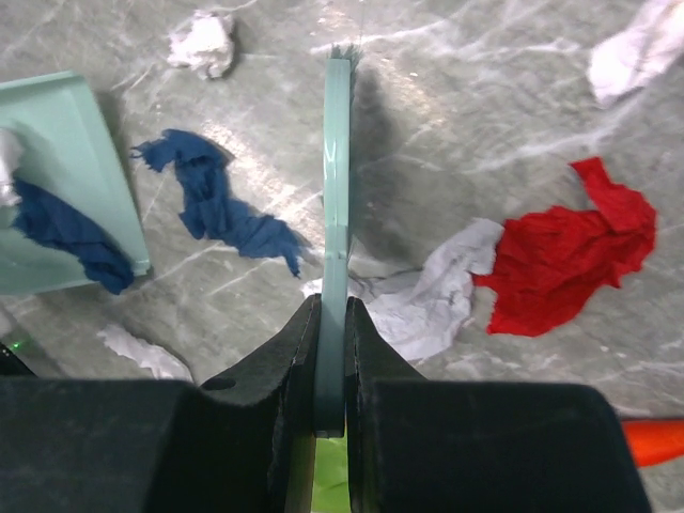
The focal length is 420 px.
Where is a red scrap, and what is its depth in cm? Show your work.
Location: (557, 253)
Edges: (492, 315), (635, 191)
Size in pixels = √((635 - 492)² + (315 - 191)²) = 189 px
Actual size ≈ 10.0 cm
Distance = focal length · actual size / size in pixels = 420 · 10.0 / 189 = 22.2 cm
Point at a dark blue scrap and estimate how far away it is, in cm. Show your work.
Location: (46, 219)
Edges: (60, 249), (83, 215)
Size in pixels = √((83 - 60)² + (249 - 215)²) = 41 px
Actual size ≈ 3.0 cm
Distance = focal length · actual size / size in pixels = 420 · 3.0 / 41 = 30.7 cm
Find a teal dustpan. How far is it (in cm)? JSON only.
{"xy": [70, 159], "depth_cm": 29.3}
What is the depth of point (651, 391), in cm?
26.1
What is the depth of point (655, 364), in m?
0.257
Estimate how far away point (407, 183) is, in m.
0.266
